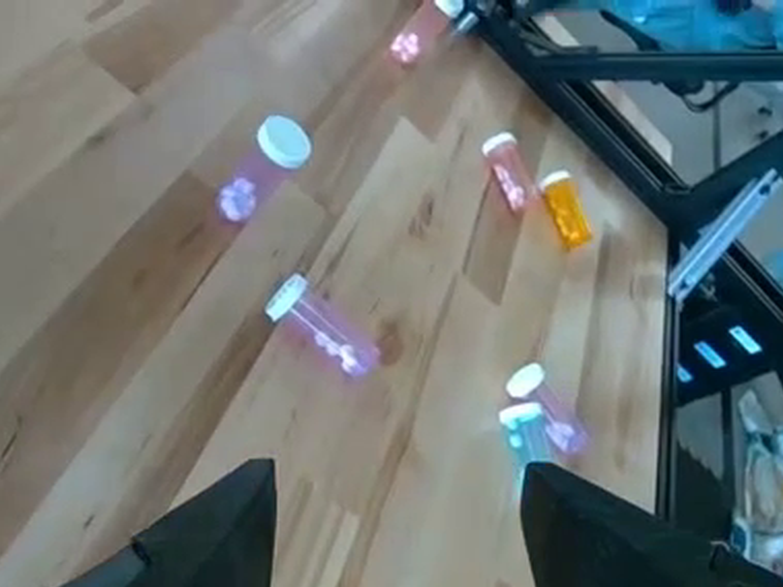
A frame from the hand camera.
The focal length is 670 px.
Suppose someone exchanges the positions of the pink bottle at (343, 344) and the pink-purple bottle at (527, 389); where would the pink-purple bottle at (527, 389) sit relative to the pink bottle at (343, 344) in the photo, left or right? -> left
With y measured upward from the image's bottom edge, is the y of the white cap at (290, 292) greater than the y of the pink-purple bottle at (527, 389)? -> yes
If this photo were rotated a quarter turn counterclockwise, would the pink-purple bottle at (527, 389) end up below or above the white cap at (290, 292)? -> above
